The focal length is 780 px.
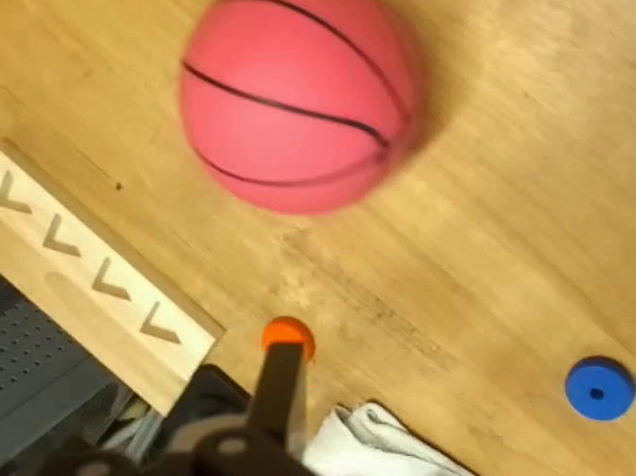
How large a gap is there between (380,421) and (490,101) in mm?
223

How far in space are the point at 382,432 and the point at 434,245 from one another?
0.14 meters

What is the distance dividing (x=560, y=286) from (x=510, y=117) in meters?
0.10

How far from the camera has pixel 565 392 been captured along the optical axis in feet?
1.48

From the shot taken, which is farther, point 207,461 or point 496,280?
point 496,280

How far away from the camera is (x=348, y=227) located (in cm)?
47.6

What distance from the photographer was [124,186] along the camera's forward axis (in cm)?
54.4

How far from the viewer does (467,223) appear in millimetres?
439

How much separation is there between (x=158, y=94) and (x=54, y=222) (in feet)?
0.44

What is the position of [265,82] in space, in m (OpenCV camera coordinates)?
(-0.022, -0.066, 0.333)

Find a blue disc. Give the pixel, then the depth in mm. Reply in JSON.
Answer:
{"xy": [599, 387], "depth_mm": 429}

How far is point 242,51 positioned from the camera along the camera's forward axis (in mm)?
335

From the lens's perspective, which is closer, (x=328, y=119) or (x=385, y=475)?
(x=328, y=119)

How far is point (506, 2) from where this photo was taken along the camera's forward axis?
0.39m

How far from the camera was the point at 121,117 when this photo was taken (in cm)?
52.4

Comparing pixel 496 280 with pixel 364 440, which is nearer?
pixel 496 280

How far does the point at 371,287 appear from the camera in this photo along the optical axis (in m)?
0.48

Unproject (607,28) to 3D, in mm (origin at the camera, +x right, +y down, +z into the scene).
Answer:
(139, -101, 370)
